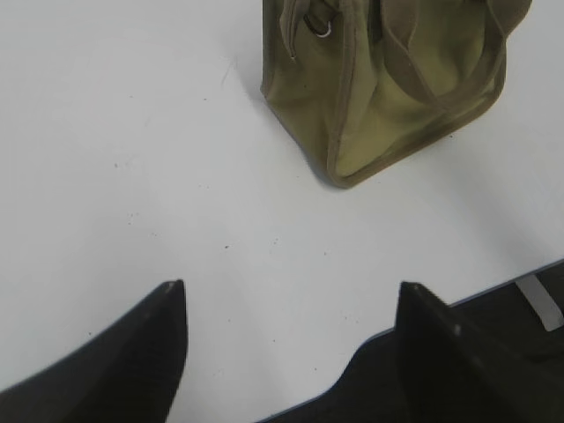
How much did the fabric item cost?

Can't tell from the photo.

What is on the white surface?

An olive-coloured fabric bag with dark edging is on the white surface.

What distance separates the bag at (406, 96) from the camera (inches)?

~15 inches

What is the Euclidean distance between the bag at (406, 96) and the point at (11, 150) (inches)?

~15 inches

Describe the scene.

An olive fabric bag sits at the top of a mostly bare white surface with small dark specks, and is partly cut off by the photo's edge. Two blurry dark gripper fingers reach in from the bottom. Beyond the surface's edge at the lower right is a dark area with a small grey piece.

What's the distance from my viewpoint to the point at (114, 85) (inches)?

~19 inches

